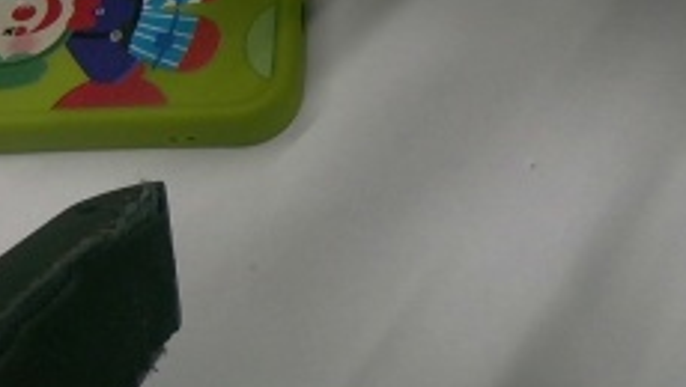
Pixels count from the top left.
Q1. What's the camera's distance to point (141, 203) (centimetres)? Round it.
A1. 8

Q2. depth check: point (10, 129) vs point (681, 290), which is farther
A2. point (10, 129)

Q3. What's the camera's distance to point (147, 159) (centimetres)? Round it.
A3. 17

Q4. For this image, determine the depth of point (639, 194). Use centimetres. Round it.
A4. 15

Q5. i need the depth for point (213, 200)
Use centimetres. Round it.
A5. 16

Q6. What distance is point (150, 64) from the camera at (centimetres)? Round it.
A6. 17

